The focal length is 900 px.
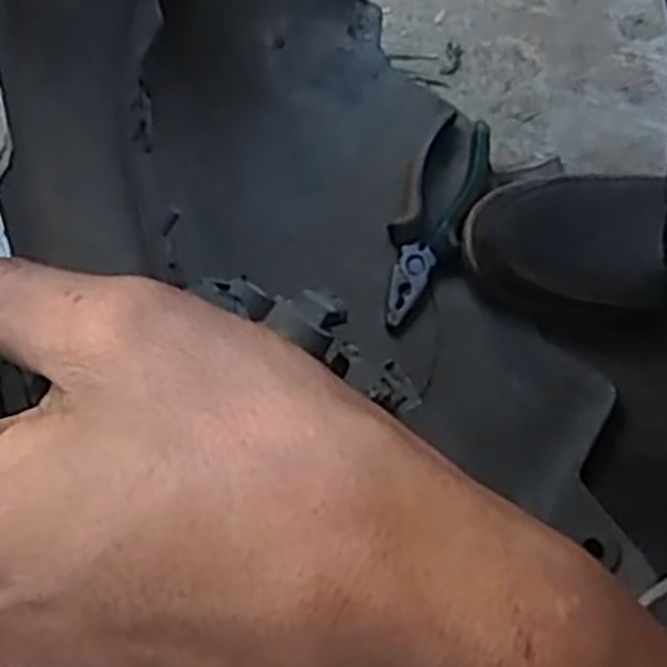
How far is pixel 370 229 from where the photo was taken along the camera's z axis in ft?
2.092

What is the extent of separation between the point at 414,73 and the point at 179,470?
62.0cm

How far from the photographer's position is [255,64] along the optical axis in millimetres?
633

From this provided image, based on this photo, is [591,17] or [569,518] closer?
[569,518]

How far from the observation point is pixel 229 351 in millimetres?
160

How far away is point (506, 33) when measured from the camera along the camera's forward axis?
28.70 inches

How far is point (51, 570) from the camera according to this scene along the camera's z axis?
0.141 metres

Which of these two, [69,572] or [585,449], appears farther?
[585,449]

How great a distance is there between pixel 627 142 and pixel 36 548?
0.637 m

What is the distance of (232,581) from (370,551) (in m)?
0.023

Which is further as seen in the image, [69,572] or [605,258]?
[605,258]

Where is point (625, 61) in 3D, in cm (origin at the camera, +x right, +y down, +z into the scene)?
(22.9, -21.4, 71.7)

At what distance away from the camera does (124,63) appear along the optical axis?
20.36 inches

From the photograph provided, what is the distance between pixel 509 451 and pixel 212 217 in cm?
25.1

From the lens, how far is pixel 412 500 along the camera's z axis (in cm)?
15.1

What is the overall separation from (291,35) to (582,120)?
23.3 centimetres

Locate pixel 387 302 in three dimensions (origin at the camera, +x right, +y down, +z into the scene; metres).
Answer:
(0.037, -0.022, 0.627)

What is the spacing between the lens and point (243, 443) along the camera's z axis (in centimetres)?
14.9

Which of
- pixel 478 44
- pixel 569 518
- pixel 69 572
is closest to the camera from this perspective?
pixel 69 572

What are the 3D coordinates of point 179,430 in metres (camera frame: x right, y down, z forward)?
(-0.026, 0.016, 0.149)

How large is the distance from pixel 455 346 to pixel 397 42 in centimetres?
26.5

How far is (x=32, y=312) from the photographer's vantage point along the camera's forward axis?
171 millimetres

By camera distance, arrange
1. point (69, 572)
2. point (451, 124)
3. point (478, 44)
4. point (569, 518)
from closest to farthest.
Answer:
point (69, 572) < point (569, 518) < point (451, 124) < point (478, 44)
